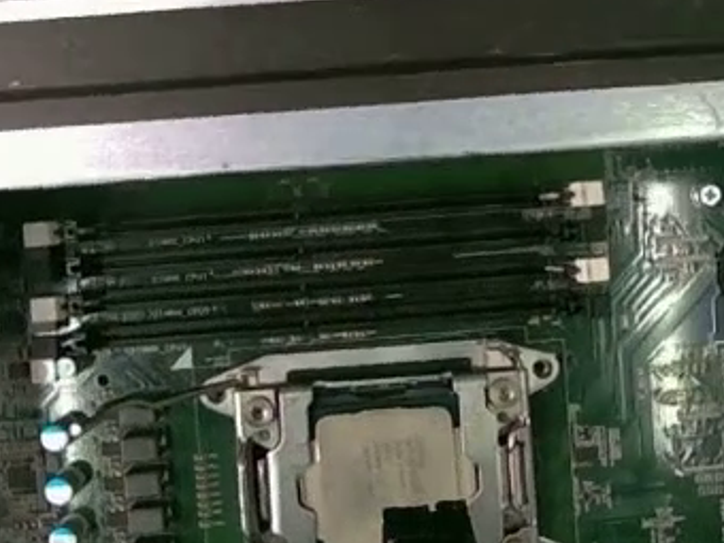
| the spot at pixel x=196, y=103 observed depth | 0.092 m |
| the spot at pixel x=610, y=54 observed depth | 0.091 m |
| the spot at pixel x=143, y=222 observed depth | 0.242 m |
